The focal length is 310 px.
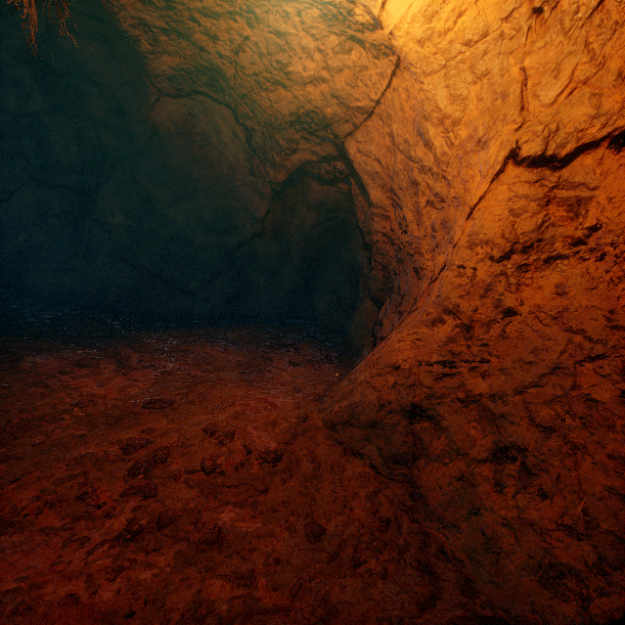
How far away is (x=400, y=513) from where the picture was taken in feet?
6.77

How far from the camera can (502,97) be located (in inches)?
105

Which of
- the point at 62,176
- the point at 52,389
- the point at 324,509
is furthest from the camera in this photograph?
the point at 62,176

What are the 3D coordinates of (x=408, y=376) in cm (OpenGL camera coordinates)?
(81, -53, -263)

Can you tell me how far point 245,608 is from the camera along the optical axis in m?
1.31

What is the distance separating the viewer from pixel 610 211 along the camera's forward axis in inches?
65.2

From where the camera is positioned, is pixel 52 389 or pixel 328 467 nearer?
pixel 328 467

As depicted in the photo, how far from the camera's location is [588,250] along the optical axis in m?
1.82

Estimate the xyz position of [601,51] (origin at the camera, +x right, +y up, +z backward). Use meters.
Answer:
(1.79, 1.62, -1.94)

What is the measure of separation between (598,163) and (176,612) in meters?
3.09

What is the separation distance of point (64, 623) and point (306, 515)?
1.17 metres

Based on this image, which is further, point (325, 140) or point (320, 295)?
point (320, 295)

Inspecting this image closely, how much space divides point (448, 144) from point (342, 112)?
2.34 metres

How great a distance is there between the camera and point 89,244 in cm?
708

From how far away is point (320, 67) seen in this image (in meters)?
4.51

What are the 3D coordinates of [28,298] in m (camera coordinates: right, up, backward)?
(-5.84, 0.28, -6.45)

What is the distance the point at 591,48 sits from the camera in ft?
6.58

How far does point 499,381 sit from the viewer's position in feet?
6.96

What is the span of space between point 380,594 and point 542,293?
1928 millimetres

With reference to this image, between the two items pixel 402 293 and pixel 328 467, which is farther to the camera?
pixel 402 293

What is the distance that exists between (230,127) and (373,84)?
325cm

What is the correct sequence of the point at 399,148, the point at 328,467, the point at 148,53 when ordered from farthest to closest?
1. the point at 148,53
2. the point at 399,148
3. the point at 328,467

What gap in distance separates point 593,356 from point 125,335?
5363 mm
